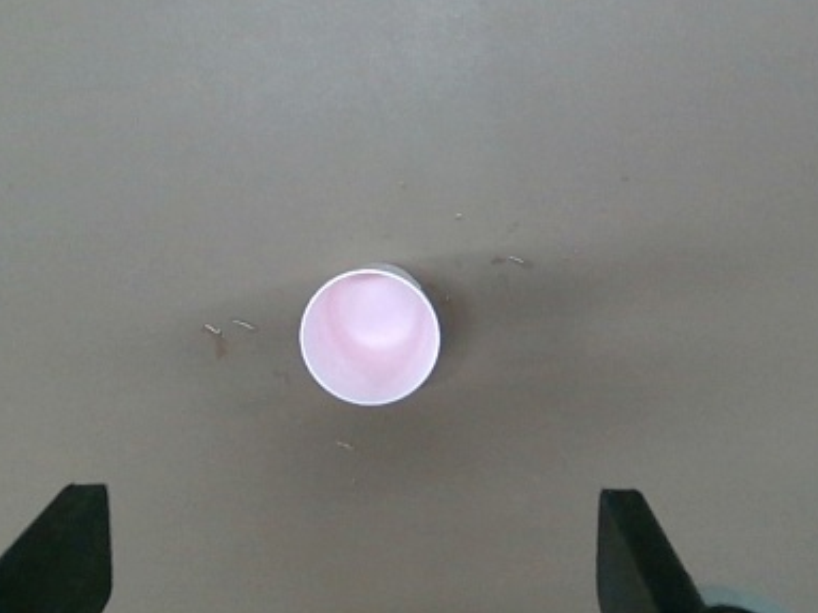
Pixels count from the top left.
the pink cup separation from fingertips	14.4 inches
